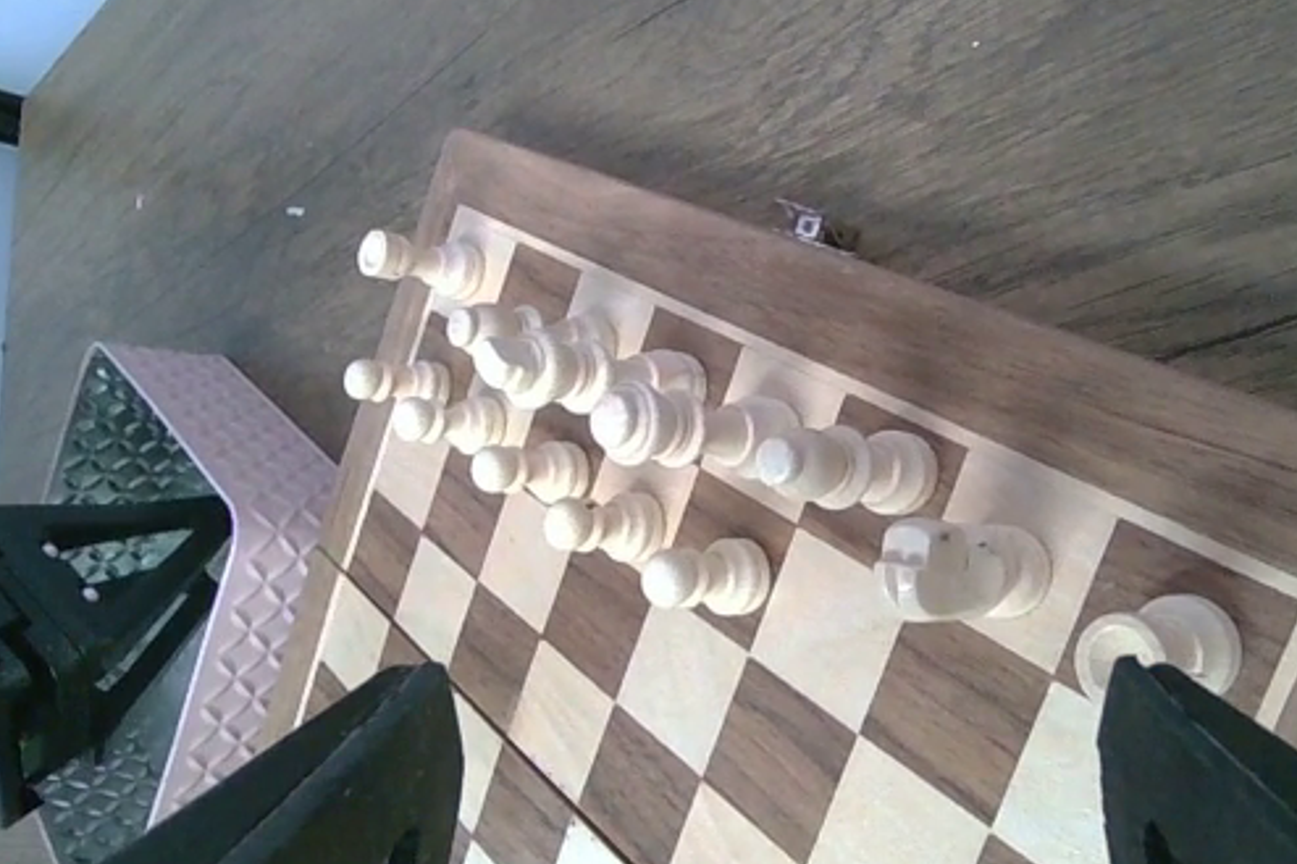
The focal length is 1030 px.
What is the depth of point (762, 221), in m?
0.27
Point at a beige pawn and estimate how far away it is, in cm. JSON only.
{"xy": [552, 468], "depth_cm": 25.0}
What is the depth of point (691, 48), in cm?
29.2
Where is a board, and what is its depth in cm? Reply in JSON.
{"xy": [815, 789], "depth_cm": 20.3}
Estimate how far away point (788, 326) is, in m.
0.22
